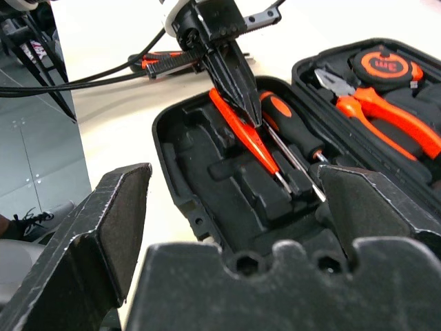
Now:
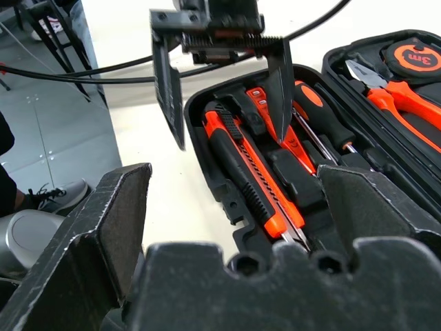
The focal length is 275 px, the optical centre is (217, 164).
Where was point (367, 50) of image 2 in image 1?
[335, 59]
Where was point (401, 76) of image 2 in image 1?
[368, 83]
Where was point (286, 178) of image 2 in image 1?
[255, 191]
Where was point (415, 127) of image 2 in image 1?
[384, 133]
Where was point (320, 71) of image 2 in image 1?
[289, 81]
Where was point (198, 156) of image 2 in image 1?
[164, 173]
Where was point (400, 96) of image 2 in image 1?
[367, 103]
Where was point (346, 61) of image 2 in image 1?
[315, 70]
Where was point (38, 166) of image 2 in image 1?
[24, 190]
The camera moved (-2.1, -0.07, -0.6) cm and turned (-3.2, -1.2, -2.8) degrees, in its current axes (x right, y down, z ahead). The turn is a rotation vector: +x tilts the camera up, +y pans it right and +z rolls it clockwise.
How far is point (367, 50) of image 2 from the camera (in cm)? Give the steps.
Match in image 1: (335, 59)
Lens distortion: small
With the camera's turn undone = (335, 59) rotated by (3.2, 1.2, 2.8) degrees = (350, 46)
Disparity in x = 350 - 367 = -17 px
Pixels from centre = 350 - 217 = 133 px
Depth = (focal length × move right - pixels from centre × move ahead) / disparity = (275 × (-2.1) - 133 × (-0.6)) / (-17) = (-577.5 - (-79.8)) / (-17) = -497.7 / (-17) = 29.3 cm
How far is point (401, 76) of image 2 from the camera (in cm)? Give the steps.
Match in image 1: (368, 83)
Lens distortion: small
With the camera's turn undone = (368, 83) rotated by (3.2, 1.2, 2.8) degrees = (383, 73)
Disparity in x = 383 - 401 = -18 px
Pixels from centre = 383 - 217 = 166 px
Depth = (focal length × move right - pixels from centre × move ahead) / disparity = (275 × (-2.1) - 166 × (-0.6)) / (-18) = (-577.5 - (-99.6)) / (-18) = -477.9 / (-18) = 26.5 cm
